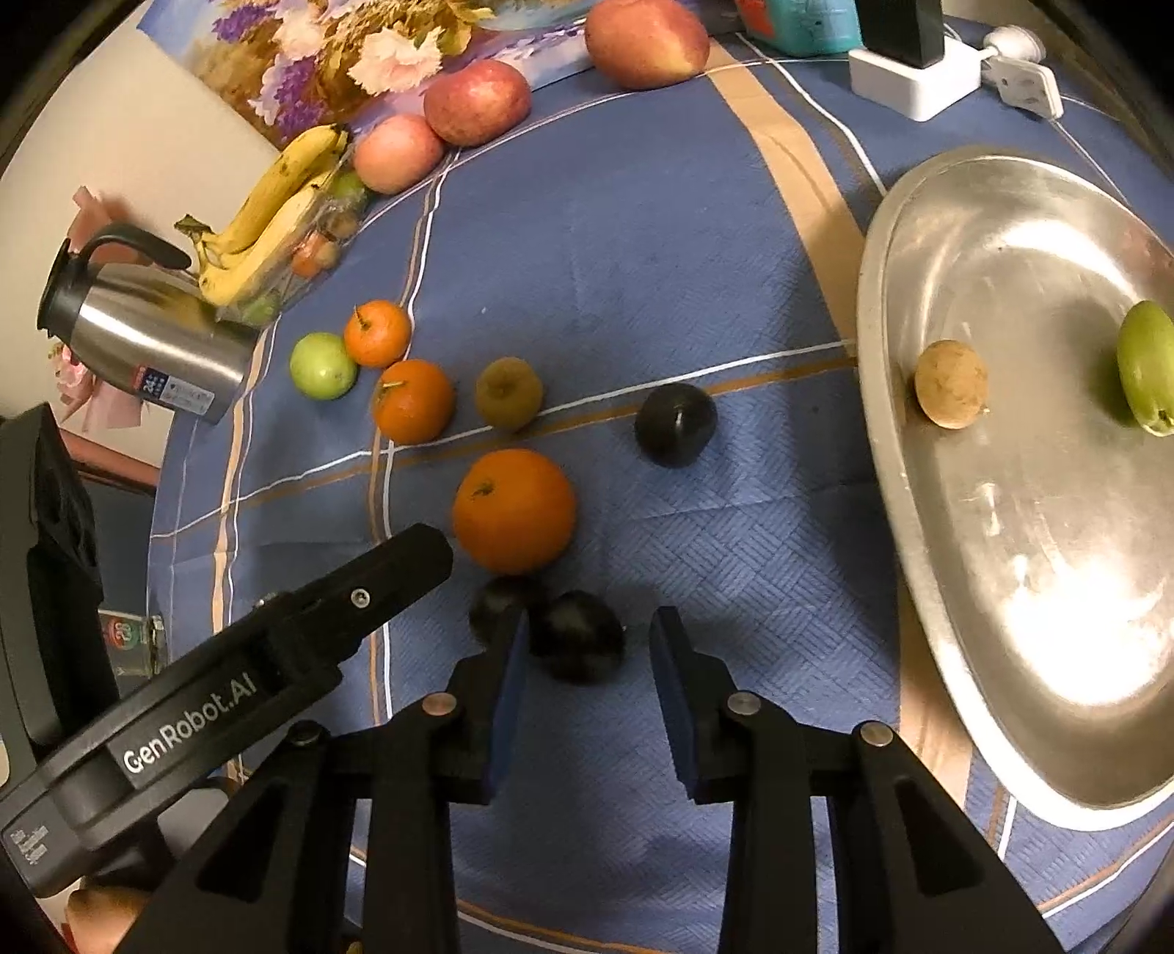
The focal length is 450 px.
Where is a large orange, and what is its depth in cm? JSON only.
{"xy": [515, 501], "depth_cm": 12.8}
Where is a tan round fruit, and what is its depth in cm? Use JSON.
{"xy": [952, 372], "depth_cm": 8.7}
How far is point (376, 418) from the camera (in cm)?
17.4
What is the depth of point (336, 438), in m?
0.223
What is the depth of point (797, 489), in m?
0.122
